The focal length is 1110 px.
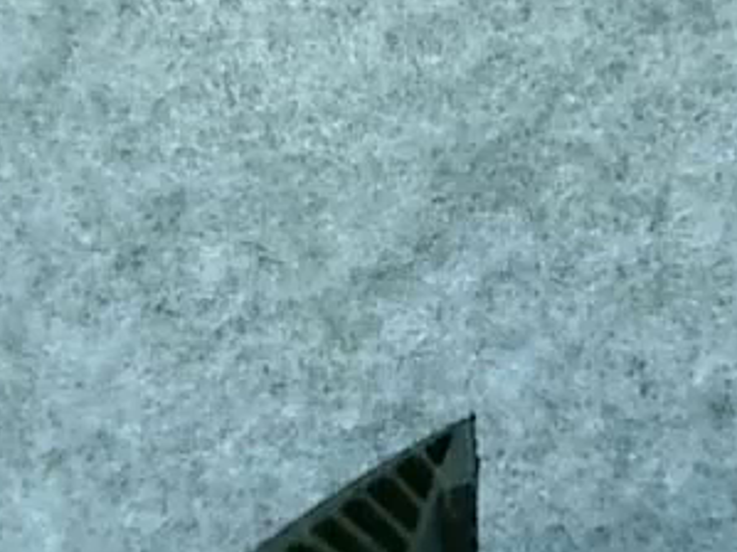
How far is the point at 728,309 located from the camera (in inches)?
4.99

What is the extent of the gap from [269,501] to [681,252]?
0.202 ft

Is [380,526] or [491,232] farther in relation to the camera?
[491,232]

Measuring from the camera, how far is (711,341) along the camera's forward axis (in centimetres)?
12.7

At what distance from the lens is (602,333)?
132 mm

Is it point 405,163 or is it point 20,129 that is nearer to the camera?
point 405,163

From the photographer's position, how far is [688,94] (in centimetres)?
13.0

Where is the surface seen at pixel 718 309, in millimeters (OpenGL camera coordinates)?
(41, -4, -127)

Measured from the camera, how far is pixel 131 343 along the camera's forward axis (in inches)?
6.10

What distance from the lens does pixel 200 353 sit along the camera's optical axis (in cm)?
15.1

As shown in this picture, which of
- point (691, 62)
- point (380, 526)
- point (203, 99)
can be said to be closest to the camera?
point (380, 526)

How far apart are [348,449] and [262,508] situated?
1.4 cm

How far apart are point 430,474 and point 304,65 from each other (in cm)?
6.0

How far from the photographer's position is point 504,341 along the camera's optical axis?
0.14 metres

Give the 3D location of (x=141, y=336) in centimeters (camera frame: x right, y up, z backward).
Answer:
(-3.0, -0.8, -15.4)

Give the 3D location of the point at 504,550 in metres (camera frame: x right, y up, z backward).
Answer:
(0.016, -0.034, -0.135)

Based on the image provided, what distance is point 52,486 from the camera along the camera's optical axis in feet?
0.52

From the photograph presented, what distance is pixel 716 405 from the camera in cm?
12.7

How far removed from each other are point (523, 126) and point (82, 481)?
0.249 ft

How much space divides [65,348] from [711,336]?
87mm

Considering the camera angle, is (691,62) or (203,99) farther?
(203,99)

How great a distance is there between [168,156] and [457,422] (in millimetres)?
55

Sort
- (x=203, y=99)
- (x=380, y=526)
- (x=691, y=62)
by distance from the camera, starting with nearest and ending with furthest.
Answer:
(x=380, y=526), (x=691, y=62), (x=203, y=99)
